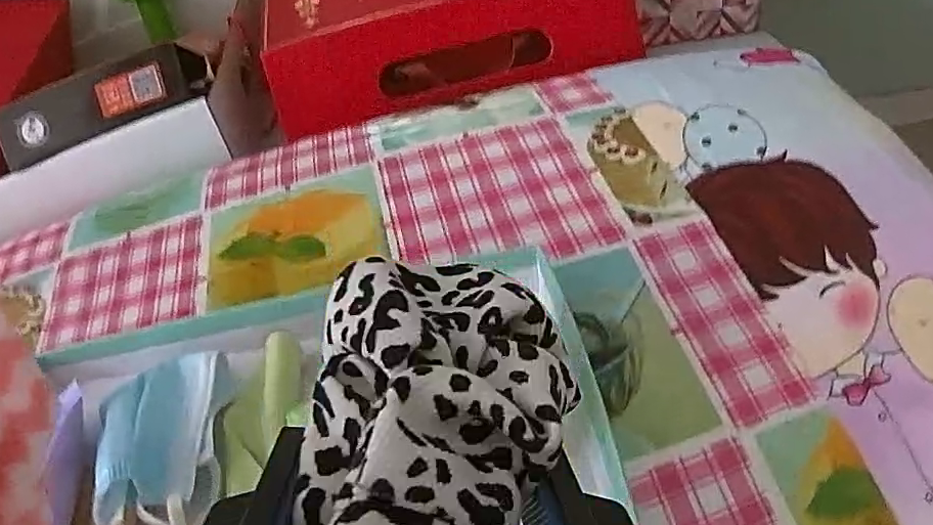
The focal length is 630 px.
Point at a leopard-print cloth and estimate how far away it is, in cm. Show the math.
Position in the image: (447, 390)
Edge pixels: (297, 485), (520, 518)
Size in the image = sqrt((520 - 297)^2 + (518 - 485)^2) = 225 px
Physical size: about 3.7 cm
Distance = focal length * physical size / size in the image = 630 * 3.7 / 225 = 10.4 cm
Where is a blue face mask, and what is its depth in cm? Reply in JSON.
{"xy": [157, 474], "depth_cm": 24.5}
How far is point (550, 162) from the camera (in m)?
0.37
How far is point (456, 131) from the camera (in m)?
0.41
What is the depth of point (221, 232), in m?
0.39
